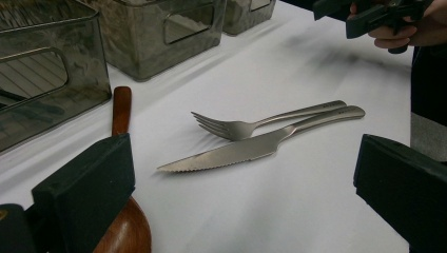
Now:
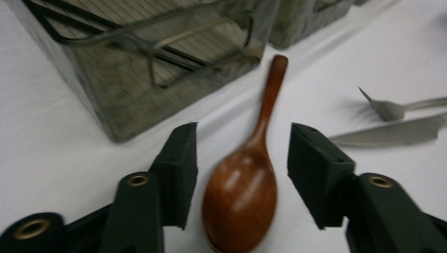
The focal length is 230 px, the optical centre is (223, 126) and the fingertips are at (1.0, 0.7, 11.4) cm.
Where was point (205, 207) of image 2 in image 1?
out of view
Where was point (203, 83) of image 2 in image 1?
[26, 125]
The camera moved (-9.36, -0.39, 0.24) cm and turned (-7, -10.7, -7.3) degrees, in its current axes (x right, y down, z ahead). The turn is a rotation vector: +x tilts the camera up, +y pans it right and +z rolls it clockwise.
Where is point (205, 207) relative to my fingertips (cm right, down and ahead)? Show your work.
Same point in image 1: out of view, so can't triangulate
Depth ≈ 12.1 cm
Right of the camera = (x - centre x) × depth / focal length = (205 - 223) × 12.1 / 230 = -0.9 cm
Down from the camera = (y - centre y) × depth / focal length = (207 - 126) × 12.1 / 230 = 4.3 cm
Offset = (right, down, depth) - fingertips = (-0.9, 4.3, 12.1) - (1.0, 0.7, 11.4) = (-1.9, 3.6, 0.7) cm
Would closing now pinch that exact spot? no
